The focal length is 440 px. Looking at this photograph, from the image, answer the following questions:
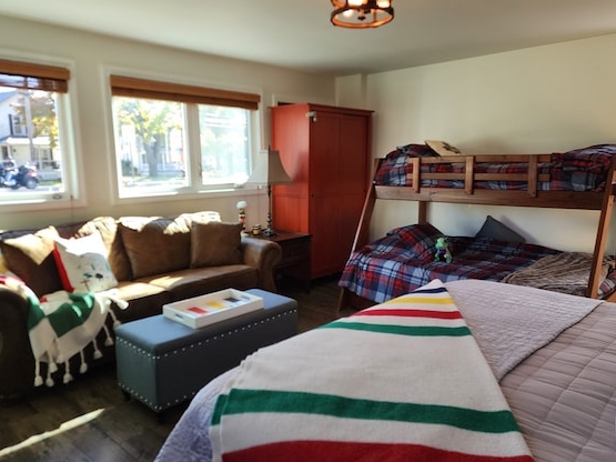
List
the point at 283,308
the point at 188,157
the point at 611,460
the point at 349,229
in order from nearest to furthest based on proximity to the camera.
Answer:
the point at 611,460
the point at 283,308
the point at 188,157
the point at 349,229

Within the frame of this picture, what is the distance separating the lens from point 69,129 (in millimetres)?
3380

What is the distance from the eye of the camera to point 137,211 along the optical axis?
3.82 metres

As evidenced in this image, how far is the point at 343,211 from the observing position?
489cm

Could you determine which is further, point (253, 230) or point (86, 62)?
point (253, 230)

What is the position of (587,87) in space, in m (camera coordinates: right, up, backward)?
(2.38, 1.23, -3.70)

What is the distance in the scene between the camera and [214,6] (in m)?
2.79

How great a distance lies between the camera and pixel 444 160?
3451mm

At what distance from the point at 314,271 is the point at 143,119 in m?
2.23

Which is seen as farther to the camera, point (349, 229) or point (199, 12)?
point (349, 229)

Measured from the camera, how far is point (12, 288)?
2385 mm

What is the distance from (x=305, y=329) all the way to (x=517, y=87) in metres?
2.97

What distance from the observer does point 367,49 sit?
3.91 m

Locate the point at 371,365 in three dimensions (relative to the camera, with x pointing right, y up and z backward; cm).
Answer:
(18, -38, -122)

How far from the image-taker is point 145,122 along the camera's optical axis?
3.88 m

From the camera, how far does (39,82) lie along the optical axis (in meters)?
3.17

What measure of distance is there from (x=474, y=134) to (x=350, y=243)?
1.75 meters

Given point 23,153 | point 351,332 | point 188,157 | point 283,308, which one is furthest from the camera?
point 188,157

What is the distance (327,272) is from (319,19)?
8.59 feet

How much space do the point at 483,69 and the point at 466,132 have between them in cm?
62

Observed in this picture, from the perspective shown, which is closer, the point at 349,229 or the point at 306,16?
the point at 306,16

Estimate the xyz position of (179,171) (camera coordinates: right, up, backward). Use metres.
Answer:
(-1.23, 0.57, -4.16)

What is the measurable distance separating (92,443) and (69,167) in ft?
7.13
